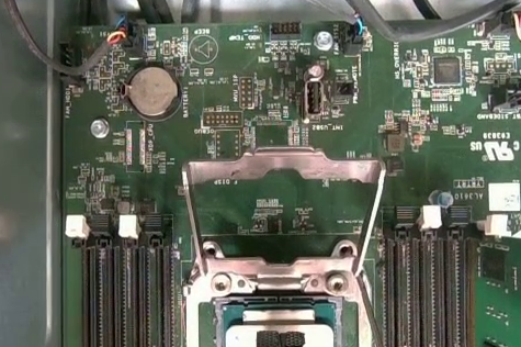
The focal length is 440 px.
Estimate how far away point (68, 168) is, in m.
0.183
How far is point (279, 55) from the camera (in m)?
0.183
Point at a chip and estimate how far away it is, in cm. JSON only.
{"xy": [445, 66], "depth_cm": 18.1}
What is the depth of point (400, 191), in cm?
18.0
